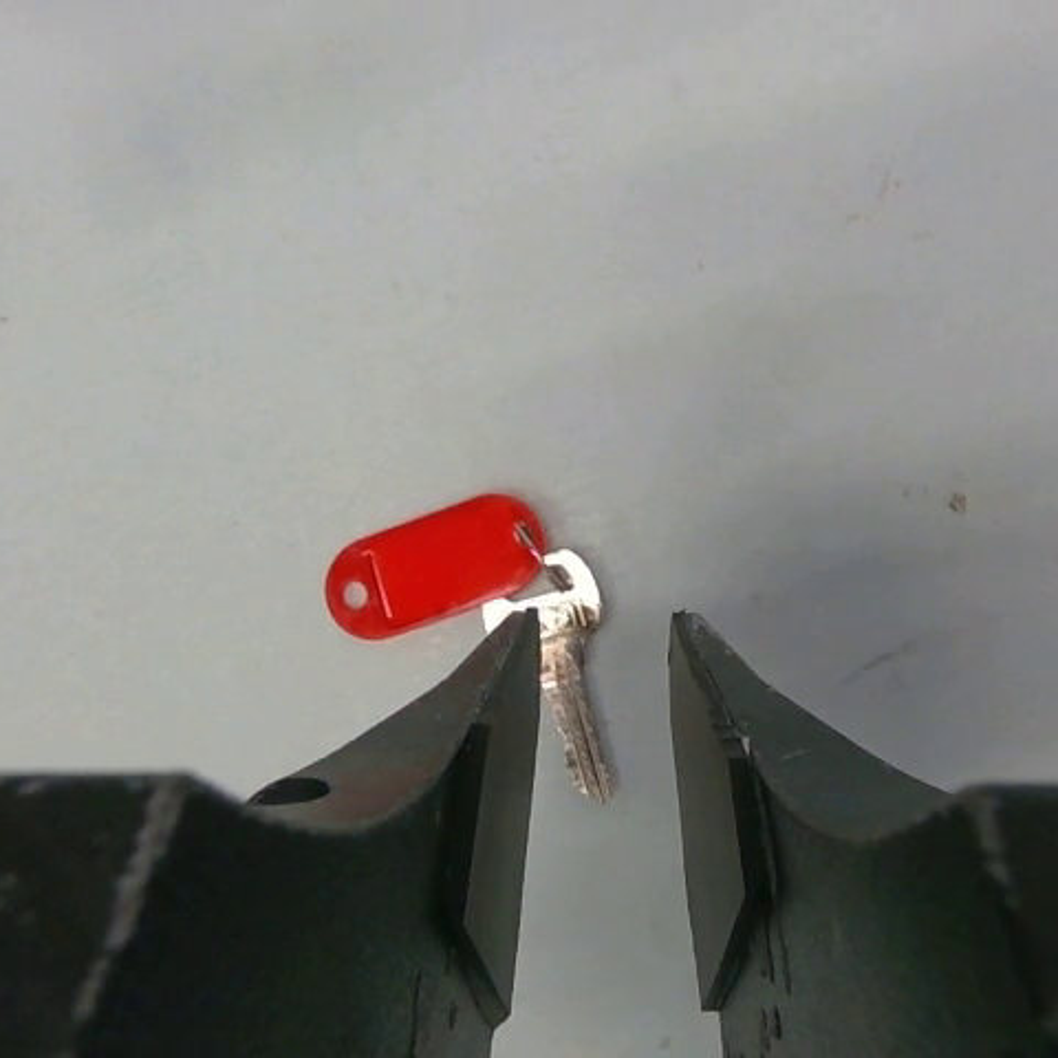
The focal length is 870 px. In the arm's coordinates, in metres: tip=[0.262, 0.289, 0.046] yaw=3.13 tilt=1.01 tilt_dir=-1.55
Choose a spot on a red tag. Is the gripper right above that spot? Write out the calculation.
Red tag: pixel (459, 556)
Going straight down, the gripper lands at: (611, 632)
Offset right in the picture: about -0.031 m
Offset up in the picture: about 0.016 m
Picture right, in the arm's axes = (cos(yaw), sin(yaw)) = (cos(3.13), sin(3.13)) = (-1.000, 0.012)
Picture up, in the arm's axes = (-sin(yaw), cos(yaw)) = (-0.012, -1.000)
Move = offset right * picture right + offset up * picture up = -0.031 * (-1.000, 0.012) + 0.016 * (-0.012, -1.000) = (0.031, -0.016) m
New position = tip + move = (0.262, 0.289) + (0.031, -0.016) = (0.293, 0.273) m
Length of the move = sqrt(0.031^2 + (-0.016)^2) = 0.035 m
Lined up (within 0.02 m)? 0.035 >= 0.02, so no
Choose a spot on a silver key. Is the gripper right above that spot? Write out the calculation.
Silver key: pixel (567, 611)
Going straight down, the gripper lands at: (611, 632)
Offset right in the picture: about -0.009 m
Offset up in the picture: about 0.005 m
Picture right, in the arm's axes = (cos(yaw), sin(yaw)) = (cos(3.13), sin(3.13)) = (-1.000, 0.012)
Picture up, in the arm's axes = (-sin(yaw), cos(yaw)) = (-0.012, -1.000)
Move = offset right * picture right + offset up * picture up = -0.009 * (-1.000, 0.012) + 0.005 * (-0.012, -1.000) = (0.009, -0.005) m
New position = tip + move = (0.262, 0.289) + (0.009, -0.005) = (0.271, 0.284) m
Length of the move = sqrt(0.009^2 + (-0.005)^2) = 0.010 m
Lined up (within 0.02 m)? 0.010 < 0.02, so yes
